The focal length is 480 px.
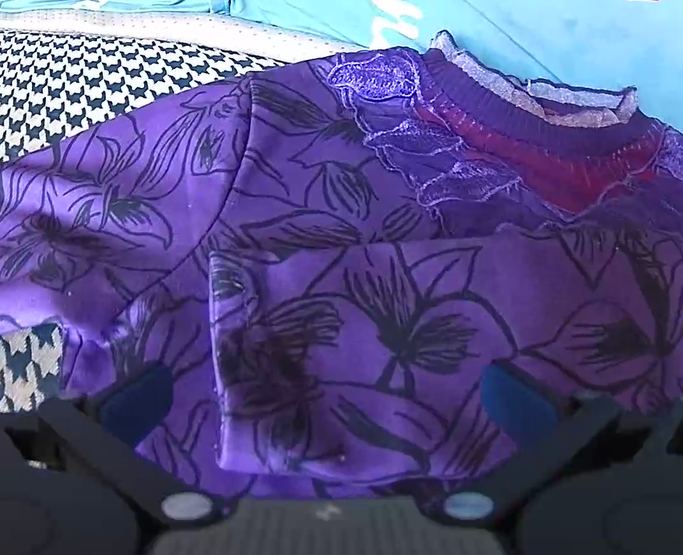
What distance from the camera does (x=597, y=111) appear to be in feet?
0.922

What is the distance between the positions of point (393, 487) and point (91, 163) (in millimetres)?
237

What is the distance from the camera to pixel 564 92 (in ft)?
0.963

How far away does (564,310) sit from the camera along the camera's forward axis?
8.22 inches

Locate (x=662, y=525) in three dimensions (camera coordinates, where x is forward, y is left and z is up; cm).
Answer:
(4.9, -4.5, -3.5)

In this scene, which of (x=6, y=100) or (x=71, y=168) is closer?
(x=71, y=168)

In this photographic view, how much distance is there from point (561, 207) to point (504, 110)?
0.080 meters

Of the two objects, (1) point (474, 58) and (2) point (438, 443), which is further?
(1) point (474, 58)

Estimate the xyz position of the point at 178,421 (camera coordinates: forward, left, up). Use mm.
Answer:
(170, 63, -56)

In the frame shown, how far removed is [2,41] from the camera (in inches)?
14.24

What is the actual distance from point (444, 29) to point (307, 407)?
257 mm

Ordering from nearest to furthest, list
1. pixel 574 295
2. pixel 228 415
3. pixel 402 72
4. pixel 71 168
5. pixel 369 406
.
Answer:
pixel 228 415, pixel 369 406, pixel 574 295, pixel 71 168, pixel 402 72

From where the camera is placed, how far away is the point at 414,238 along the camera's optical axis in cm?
23.2

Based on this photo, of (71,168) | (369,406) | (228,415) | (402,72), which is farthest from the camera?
(402,72)

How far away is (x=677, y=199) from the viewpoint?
0.882 ft

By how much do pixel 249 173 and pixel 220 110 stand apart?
0.148 ft

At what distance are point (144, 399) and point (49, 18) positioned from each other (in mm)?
463

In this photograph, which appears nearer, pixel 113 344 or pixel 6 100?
pixel 113 344

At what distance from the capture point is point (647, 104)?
292mm

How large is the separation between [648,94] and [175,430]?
0.377m

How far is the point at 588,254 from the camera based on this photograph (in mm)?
221

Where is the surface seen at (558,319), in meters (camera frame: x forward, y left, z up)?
(0.207, -0.102, -0.020)

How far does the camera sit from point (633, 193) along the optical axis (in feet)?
0.867
